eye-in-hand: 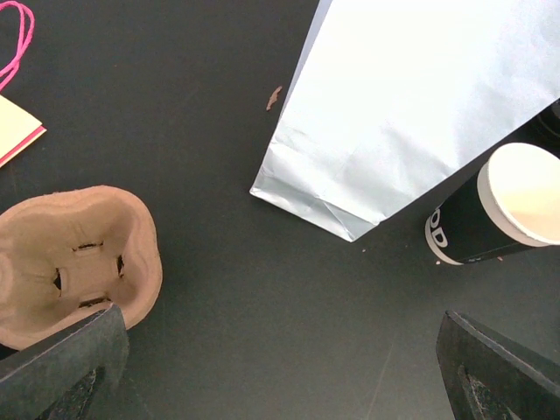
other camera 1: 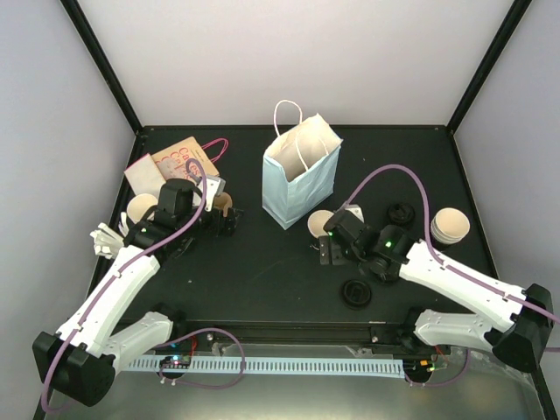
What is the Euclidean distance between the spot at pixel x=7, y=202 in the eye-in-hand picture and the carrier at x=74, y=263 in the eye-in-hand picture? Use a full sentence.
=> Going straight from the spot at pixel x=7, y=202 in the eye-in-hand picture to the carrier at x=74, y=263 in the eye-in-hand picture covers 9.1 cm.
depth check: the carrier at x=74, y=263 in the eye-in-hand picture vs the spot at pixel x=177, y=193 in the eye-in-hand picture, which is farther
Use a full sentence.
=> Comparing how far the carrier at x=74, y=263 in the eye-in-hand picture and the spot at pixel x=177, y=193 in the eye-in-hand picture are from the camera, the farther is the spot at pixel x=177, y=193 in the eye-in-hand picture.
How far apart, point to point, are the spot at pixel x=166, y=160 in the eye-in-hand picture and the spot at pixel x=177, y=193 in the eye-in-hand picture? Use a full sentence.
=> A straight line from the spot at pixel x=166, y=160 in the eye-in-hand picture to the spot at pixel x=177, y=193 in the eye-in-hand picture would be 3.7 cm long.
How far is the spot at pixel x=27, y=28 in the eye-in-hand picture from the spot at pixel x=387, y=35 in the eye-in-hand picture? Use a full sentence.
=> The distance separating the spot at pixel x=27, y=28 in the eye-in-hand picture and the spot at pixel x=387, y=35 in the eye-in-hand picture is roughly 39.2 cm.
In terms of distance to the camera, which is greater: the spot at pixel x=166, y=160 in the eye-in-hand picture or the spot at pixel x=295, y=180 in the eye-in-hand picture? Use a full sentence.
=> Looking at the spot at pixel x=166, y=160 in the eye-in-hand picture and the spot at pixel x=295, y=180 in the eye-in-hand picture, the one further back is the spot at pixel x=166, y=160 in the eye-in-hand picture.
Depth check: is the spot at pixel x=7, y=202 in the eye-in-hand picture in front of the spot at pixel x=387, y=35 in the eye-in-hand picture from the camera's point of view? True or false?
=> false
